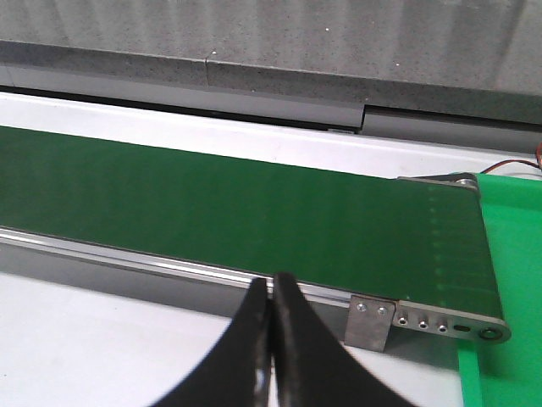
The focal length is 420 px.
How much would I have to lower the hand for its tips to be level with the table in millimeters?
I'd estimate 237 mm.
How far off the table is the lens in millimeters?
The camera is at 337 mm.
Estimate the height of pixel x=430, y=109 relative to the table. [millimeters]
Its height is 59 mm.
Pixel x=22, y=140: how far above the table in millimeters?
Its height is 72 mm.
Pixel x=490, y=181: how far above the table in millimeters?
Its height is 29 mm.
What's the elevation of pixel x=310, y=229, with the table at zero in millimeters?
It's 68 mm up.
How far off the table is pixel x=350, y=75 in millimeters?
Its height is 95 mm.
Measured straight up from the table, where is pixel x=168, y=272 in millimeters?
Its height is 53 mm.
